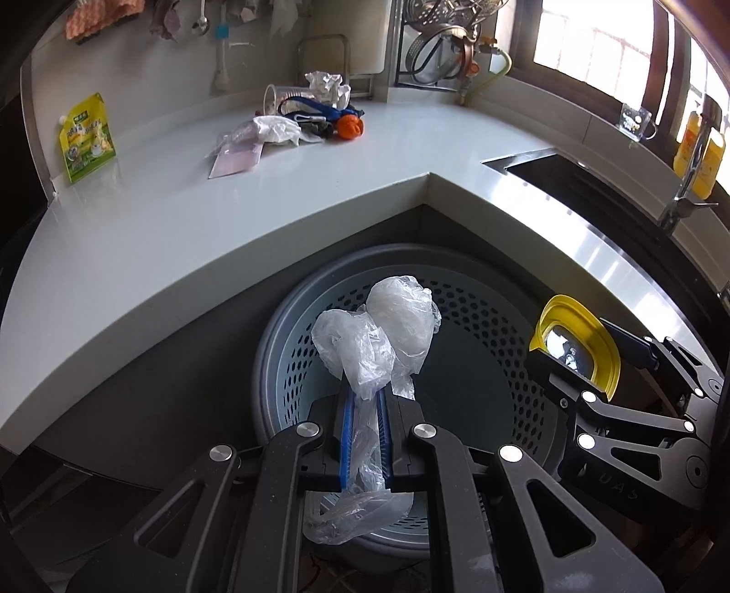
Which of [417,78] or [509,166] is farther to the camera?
[417,78]

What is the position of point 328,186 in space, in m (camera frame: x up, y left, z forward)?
(0.097, 0.030, 0.212)

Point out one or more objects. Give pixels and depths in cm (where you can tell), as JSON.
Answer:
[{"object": "blue strap", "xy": [315, 106], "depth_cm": 28.7}, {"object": "yellow-green pouch", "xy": [86, 136]}, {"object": "white tissue", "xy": [276, 130], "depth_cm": 24.7}, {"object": "grey perforated trash bin", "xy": [292, 346], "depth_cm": 23.0}, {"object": "clear cup", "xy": [278, 93]}, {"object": "crumpled clear plastic bag", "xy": [383, 342]}]

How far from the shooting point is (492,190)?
0.779 ft

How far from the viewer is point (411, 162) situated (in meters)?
0.26

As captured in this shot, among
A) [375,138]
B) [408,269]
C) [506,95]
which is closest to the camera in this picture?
[408,269]

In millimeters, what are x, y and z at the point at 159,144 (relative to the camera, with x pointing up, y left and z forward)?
(296, 377, 346)

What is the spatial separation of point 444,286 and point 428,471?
9.70 inches

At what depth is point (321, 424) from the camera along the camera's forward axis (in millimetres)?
85

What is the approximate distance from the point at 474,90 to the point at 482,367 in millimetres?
754

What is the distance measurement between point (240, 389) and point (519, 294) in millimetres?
289

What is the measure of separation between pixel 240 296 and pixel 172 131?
0.53m

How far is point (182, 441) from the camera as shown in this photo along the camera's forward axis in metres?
0.21

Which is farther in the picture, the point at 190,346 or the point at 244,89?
the point at 244,89

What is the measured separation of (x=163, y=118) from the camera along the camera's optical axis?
0.40 m

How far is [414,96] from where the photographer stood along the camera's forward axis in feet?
1.76

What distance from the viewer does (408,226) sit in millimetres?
287

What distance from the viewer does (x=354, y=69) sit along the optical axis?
1.386 feet
